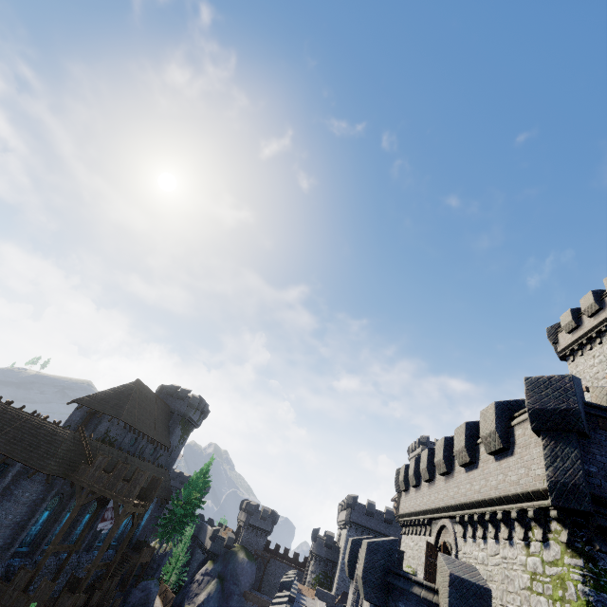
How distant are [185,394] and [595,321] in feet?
174

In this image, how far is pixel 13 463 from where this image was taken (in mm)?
24516

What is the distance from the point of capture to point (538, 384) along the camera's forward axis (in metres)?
10.3

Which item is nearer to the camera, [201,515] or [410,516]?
[410,516]

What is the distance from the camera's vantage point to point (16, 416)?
28125 mm

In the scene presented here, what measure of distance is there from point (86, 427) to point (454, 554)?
41.8m

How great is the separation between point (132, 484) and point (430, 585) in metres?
24.3

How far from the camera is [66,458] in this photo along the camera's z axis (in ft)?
86.9

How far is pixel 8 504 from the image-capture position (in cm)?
2309

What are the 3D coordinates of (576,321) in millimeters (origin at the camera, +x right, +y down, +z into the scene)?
(22938, 1556, 25531)

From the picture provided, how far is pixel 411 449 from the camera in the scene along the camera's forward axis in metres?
66.9

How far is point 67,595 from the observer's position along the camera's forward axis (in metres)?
21.3

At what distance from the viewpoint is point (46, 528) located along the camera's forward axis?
26000 millimetres

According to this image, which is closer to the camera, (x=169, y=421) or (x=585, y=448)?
(x=585, y=448)

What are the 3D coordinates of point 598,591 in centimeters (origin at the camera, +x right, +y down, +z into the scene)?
(740, 721, 760)

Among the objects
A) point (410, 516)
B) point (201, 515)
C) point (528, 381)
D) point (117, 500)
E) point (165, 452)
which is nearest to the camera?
point (528, 381)

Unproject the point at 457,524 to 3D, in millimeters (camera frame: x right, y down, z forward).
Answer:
(7653, 10997, 15070)

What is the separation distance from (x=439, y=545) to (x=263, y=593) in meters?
57.5

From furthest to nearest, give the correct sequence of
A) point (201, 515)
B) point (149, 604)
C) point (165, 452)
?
point (201, 515), point (165, 452), point (149, 604)

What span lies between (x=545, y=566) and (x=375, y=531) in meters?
48.7

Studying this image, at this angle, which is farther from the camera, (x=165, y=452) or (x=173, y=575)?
(x=173, y=575)

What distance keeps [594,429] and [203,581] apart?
6461 centimetres

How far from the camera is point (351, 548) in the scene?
17891 mm
